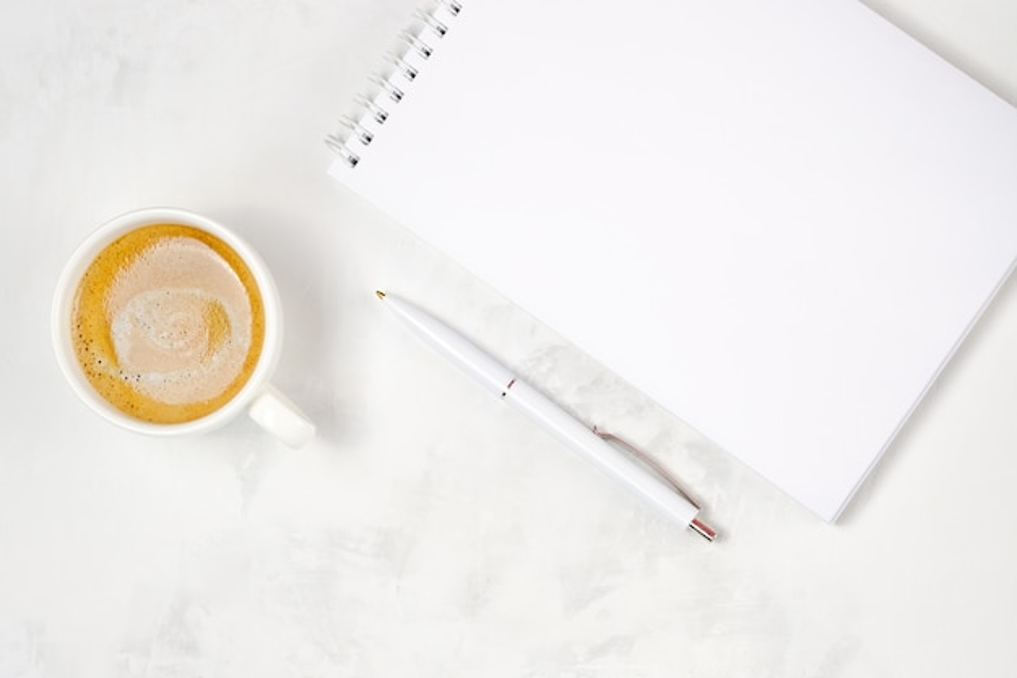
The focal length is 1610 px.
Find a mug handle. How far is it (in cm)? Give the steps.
Location: (281, 417)
Edges: (255, 397), (309, 441)
Span in pixels = √((309 − 255)² + (441 − 397)²) = 70 px
Physical span ≈ 2.3 cm
Depth = focal length × physical span / span in pixels = 1610 × 2.3 / 70 = 52.9 cm
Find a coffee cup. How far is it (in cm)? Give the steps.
Location: (173, 329)
Edges: (75, 251), (312, 436)
Span in pixels = √((312 − 75)² + (436 − 251)²) = 301 px
Physical span ≈ 10.3 cm
Depth = focal length × physical span / span in pixels = 1610 × 10.3 / 301 = 55.1 cm
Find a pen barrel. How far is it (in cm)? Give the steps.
Location: (601, 454)
Edges: (510, 387), (694, 519)
Span in pixels = √((694 − 510)² + (519 − 387)²) = 226 px
Physical span ≈ 7.8 cm
Depth = focal length × physical span / span in pixels = 1610 × 7.8 / 226 = 55.6 cm
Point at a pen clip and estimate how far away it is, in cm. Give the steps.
Location: (650, 464)
Edges: (593, 426), (701, 506)
Span in pixels = √((701 − 593)² + (506 − 426)²) = 134 px
Physical span ≈ 4.7 cm
Depth = focal length × physical span / span in pixels = 1610 × 4.7 / 134 = 56.5 cm
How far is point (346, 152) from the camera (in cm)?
55.3
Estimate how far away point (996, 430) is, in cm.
56.0
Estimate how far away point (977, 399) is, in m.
0.561
